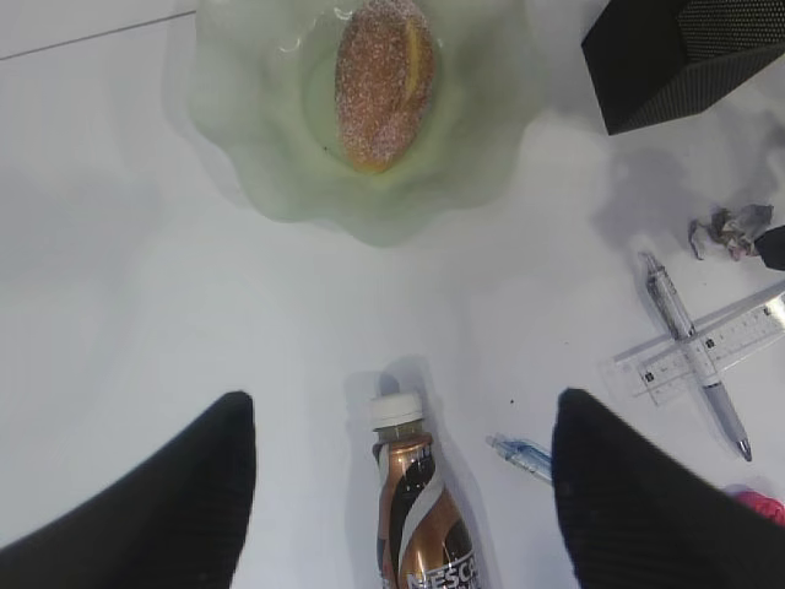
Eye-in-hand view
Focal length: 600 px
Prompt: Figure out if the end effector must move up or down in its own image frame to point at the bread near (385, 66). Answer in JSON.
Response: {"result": "up"}

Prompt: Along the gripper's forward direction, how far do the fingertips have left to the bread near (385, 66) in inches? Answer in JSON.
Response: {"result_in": 11}

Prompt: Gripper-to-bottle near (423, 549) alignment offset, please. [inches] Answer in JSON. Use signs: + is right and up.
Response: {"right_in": 1, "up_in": -8}

